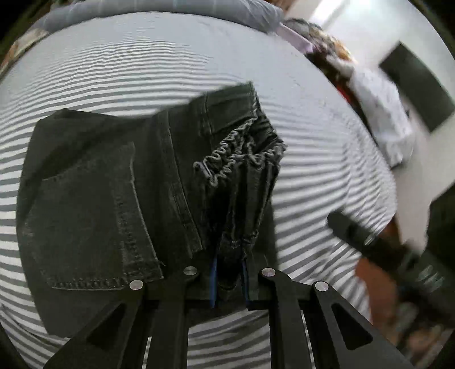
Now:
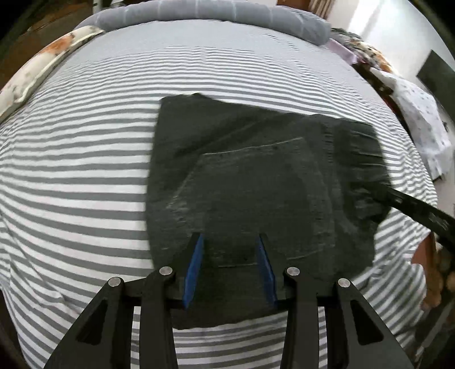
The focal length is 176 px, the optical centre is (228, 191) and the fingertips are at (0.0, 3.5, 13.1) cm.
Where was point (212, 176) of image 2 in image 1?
[49, 201]
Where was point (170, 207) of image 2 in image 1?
[24, 232]
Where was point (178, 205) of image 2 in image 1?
[27, 231]
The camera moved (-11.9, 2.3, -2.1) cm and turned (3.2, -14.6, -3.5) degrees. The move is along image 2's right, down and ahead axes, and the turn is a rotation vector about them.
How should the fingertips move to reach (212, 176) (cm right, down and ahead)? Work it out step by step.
Same point in image 1: (49, 201)
Lens distortion: too large to triangulate
Depth ≈ 15.8 cm
Right of the camera = (x - centre x) * depth / focal length = (212 - 228) * 15.8 / 176 = -1.4 cm
Down from the camera = (y - centre y) * depth / focal length = (176 - 191) * 15.8 / 176 = -1.3 cm
From the fingertips = (right, down, depth) - fingertips = (-1.4, -1.3, 15.8) - (0.0, 3.5, 13.1) = (-1.4, -4.8, 2.7) cm
Between the fingers? no
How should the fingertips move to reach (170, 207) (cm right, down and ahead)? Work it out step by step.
Same point in image 1: (24, 232)
Lens distortion: too large to triangulate
Depth ≈ 14.5 cm
Right of the camera ≈ -5.0 cm
Down from the camera ≈ 1.4 cm
From the fingertips = (right, down, depth) - fingertips = (-5.0, 1.4, 14.5) - (0.0, 3.5, 13.1) = (-5.0, -2.1, 1.4) cm
Between the fingers? no
